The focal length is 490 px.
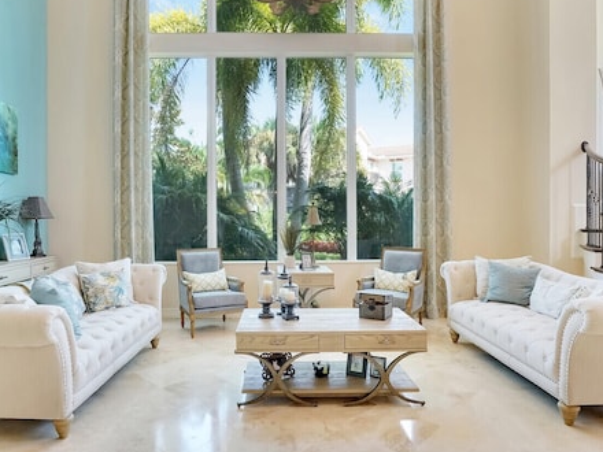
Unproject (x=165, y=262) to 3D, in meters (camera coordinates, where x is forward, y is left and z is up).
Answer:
(6.36, 1.77, -0.47)

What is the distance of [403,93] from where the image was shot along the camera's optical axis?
657 centimetres

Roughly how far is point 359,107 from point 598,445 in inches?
183

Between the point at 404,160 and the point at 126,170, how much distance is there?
359cm

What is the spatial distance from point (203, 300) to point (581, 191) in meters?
4.51

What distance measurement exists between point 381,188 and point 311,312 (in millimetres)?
3038

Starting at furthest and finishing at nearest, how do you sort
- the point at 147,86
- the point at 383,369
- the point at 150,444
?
the point at 147,86, the point at 383,369, the point at 150,444

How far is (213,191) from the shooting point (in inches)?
252

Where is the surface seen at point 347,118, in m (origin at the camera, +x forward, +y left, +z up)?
(6.50, -0.60, 1.42)

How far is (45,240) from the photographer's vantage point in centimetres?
607

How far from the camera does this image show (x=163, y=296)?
6.26 m

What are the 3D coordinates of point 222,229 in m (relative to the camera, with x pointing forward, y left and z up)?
(6.47, 1.04, -0.04)

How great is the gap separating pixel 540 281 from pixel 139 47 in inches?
202

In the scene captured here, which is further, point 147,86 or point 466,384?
point 147,86

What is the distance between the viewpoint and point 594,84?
5878 mm

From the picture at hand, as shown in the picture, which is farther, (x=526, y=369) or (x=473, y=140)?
(x=473, y=140)

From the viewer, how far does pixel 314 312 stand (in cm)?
403

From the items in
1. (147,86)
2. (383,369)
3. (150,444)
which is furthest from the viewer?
(147,86)

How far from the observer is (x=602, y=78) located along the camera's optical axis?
241 inches

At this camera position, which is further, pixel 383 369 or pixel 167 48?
pixel 167 48

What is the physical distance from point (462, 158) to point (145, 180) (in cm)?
405

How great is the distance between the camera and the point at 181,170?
641 centimetres

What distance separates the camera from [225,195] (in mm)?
6458
